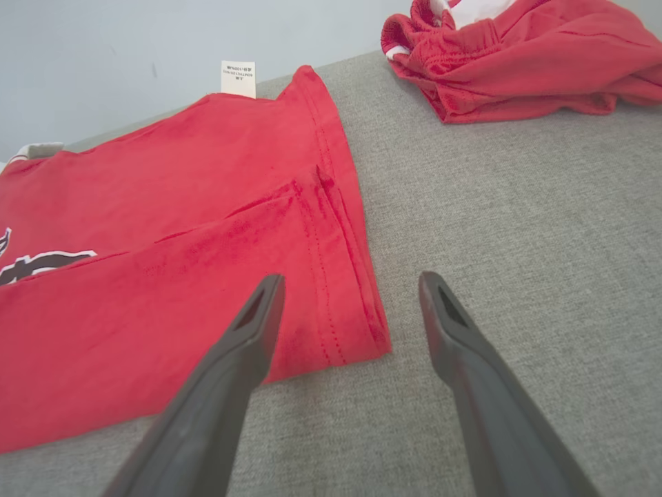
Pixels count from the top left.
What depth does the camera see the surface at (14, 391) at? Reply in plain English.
It's roughly 15.6 centimeters from the lens.

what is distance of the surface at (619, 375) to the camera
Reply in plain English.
About 10.1 centimeters.

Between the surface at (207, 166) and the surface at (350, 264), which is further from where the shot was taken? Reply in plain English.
It would be the surface at (207, 166).

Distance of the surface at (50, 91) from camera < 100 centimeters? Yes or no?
yes

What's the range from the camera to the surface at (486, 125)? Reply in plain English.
Depth: 20.0 centimeters.

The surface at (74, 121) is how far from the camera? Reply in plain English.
Around 52.3 centimeters.

